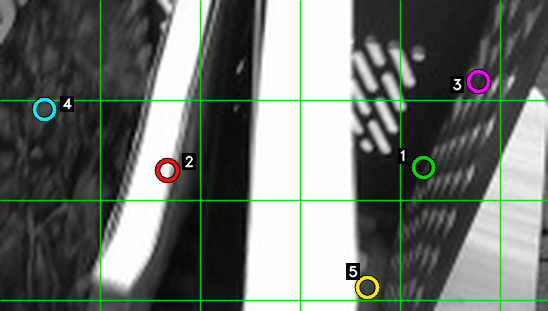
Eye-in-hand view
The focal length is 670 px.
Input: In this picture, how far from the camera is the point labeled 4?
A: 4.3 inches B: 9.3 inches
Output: B
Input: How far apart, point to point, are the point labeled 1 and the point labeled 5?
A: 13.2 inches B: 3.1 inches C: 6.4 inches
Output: B
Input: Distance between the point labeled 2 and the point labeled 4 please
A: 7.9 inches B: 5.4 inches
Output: B
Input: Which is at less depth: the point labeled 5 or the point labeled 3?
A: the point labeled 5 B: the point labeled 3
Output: B
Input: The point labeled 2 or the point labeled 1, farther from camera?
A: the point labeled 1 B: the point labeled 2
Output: A
